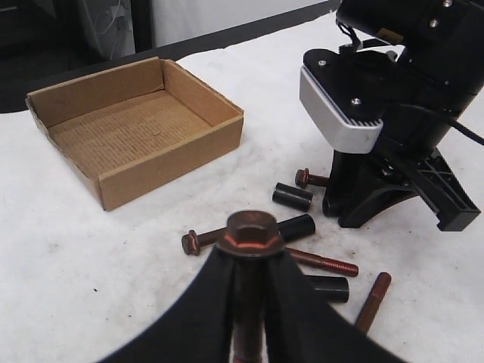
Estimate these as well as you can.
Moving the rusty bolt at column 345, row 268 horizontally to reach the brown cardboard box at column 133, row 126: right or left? Left.
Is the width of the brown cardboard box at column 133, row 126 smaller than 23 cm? Yes.
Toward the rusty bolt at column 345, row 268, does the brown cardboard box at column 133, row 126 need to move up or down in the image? Down.
